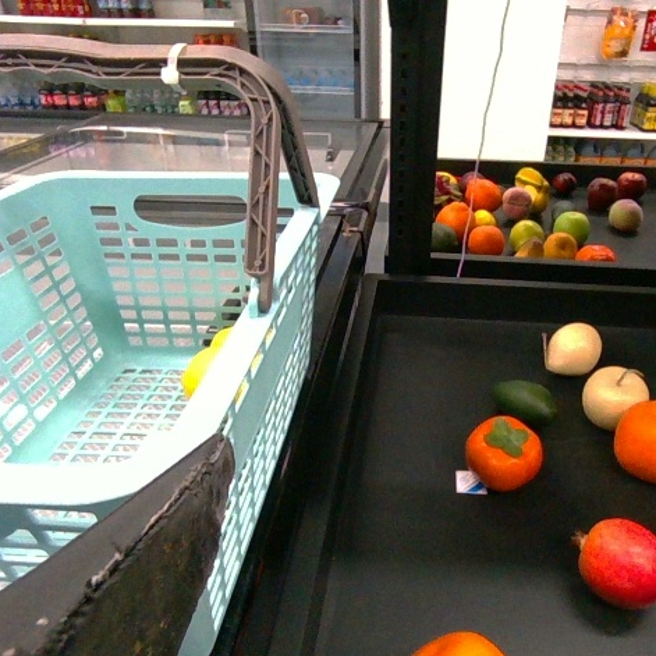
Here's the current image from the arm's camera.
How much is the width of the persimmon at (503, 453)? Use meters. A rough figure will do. 0.08 meters wide.
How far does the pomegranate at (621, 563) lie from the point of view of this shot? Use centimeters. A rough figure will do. Looks like 49 centimeters.
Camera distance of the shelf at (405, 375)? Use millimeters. 832 millimeters.
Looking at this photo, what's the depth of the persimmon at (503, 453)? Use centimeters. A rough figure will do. 62 centimeters, roughly.
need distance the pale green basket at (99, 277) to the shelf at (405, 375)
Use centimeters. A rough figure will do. Around 44 centimeters, point to point.
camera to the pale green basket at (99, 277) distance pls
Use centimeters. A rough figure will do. Close to 53 centimeters.
